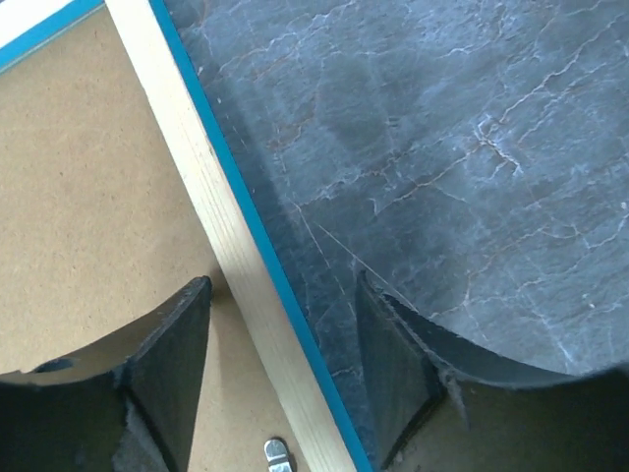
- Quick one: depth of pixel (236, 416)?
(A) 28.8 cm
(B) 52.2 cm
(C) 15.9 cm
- C
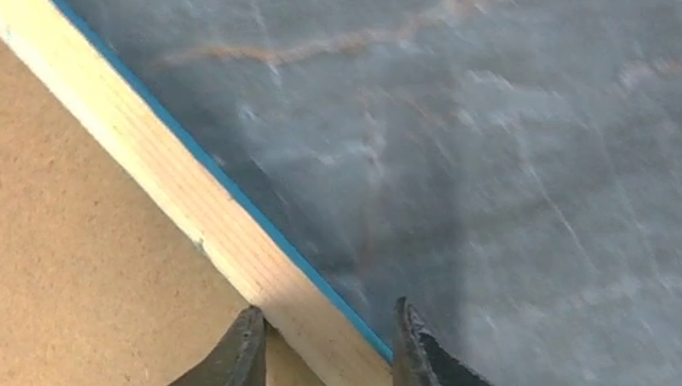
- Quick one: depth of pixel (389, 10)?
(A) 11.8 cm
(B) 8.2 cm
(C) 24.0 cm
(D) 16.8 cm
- D
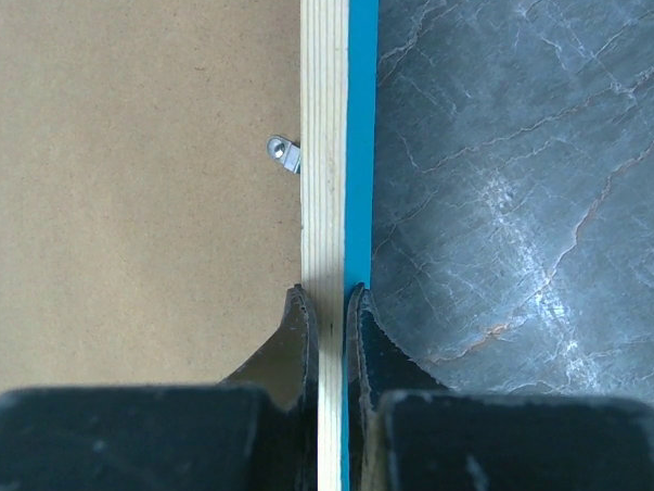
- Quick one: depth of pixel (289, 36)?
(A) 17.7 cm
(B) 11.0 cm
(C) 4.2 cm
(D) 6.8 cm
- A
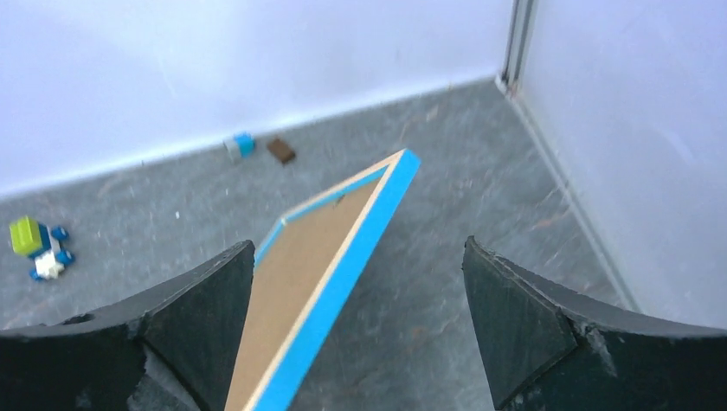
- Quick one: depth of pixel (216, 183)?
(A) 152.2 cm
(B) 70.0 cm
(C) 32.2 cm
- B
